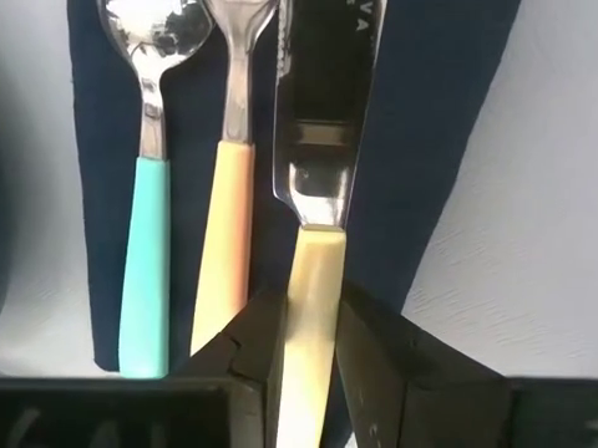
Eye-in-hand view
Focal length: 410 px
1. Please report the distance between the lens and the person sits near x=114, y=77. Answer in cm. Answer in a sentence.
I'd need a view that shows the person sits, and this one doesn't.
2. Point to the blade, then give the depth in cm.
x=327, y=112, 9.7 cm
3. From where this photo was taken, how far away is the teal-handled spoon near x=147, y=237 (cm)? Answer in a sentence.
The teal-handled spoon near x=147, y=237 is at a depth of 13.5 cm.
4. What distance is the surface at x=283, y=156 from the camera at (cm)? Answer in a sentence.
In this image, the depth of the surface at x=283, y=156 is roughly 10.1 cm.
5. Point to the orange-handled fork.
x=222, y=237
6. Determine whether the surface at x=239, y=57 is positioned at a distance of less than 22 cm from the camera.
yes
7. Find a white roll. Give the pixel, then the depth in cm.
I can't tell, because I don't see any white roll.
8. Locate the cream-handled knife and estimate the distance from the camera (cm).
x=318, y=187, 10.2 cm
